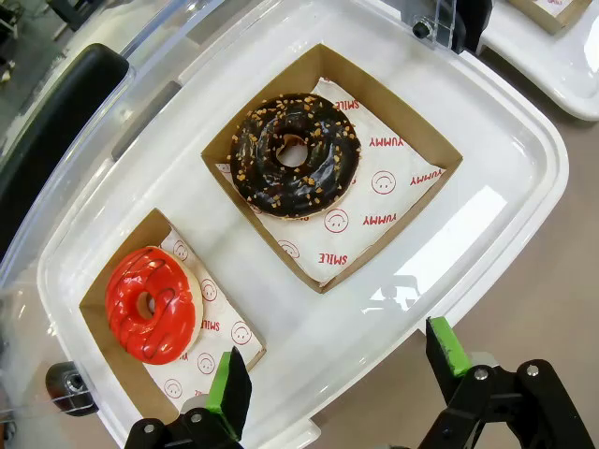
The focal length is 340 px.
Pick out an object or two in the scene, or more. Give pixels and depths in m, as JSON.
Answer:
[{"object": "chocolate nut donut", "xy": [296, 154], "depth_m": 0.247}, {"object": "red donut", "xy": [150, 304], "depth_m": 0.243}]

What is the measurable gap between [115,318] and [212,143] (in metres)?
0.160

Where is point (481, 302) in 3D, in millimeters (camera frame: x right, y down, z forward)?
(131, 53, 215)

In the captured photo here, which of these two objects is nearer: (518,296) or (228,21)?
(518,296)

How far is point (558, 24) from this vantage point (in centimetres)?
19.6

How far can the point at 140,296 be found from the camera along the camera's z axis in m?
0.242

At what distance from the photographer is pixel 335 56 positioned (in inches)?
9.39

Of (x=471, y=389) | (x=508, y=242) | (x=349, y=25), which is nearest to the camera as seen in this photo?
(x=471, y=389)

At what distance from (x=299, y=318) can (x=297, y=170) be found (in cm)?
10.4

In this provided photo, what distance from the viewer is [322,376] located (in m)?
0.223

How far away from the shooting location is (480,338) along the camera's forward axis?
0.695 feet

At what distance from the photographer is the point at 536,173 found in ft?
0.673

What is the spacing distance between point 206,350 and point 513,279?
0.238 metres

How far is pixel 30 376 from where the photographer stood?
11.91 inches

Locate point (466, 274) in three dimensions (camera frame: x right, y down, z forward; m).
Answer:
(0.111, 0.030, 0.205)

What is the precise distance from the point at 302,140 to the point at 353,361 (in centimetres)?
16.1

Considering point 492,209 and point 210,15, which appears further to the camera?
point 210,15

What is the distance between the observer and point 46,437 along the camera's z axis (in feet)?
0.953
